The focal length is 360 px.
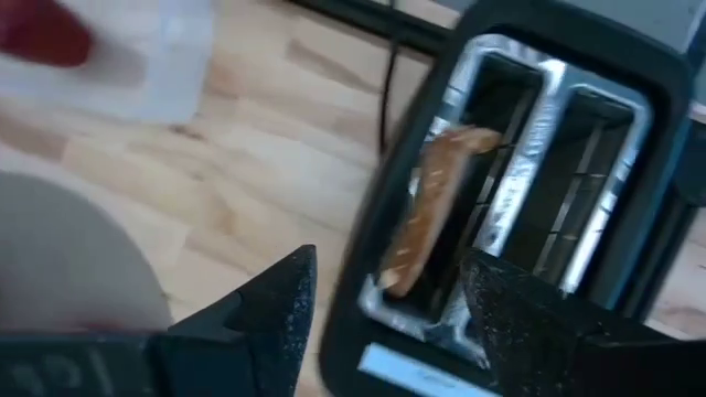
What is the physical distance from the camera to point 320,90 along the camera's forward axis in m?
0.344

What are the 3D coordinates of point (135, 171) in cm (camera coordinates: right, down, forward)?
(-22.0, -3.1, 35.1)

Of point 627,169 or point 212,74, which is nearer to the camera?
point 627,169

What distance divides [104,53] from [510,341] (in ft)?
1.417

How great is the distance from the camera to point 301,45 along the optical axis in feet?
1.126

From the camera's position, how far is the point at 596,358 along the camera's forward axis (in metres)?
0.054

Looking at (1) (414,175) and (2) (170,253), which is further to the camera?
(2) (170,253)

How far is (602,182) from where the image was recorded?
176 mm

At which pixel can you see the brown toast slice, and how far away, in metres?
(434, 212), 0.178 metres

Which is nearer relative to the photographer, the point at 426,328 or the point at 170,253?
the point at 426,328

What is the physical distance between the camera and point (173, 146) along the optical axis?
350mm

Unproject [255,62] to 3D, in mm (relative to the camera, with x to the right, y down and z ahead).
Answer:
(-99, -136, 345)

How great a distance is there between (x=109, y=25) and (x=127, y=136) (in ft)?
0.360

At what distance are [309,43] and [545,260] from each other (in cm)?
28.3

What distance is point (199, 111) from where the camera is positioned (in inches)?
13.70

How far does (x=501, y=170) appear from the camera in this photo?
0.186m

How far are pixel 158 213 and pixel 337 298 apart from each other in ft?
0.829

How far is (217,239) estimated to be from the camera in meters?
0.349
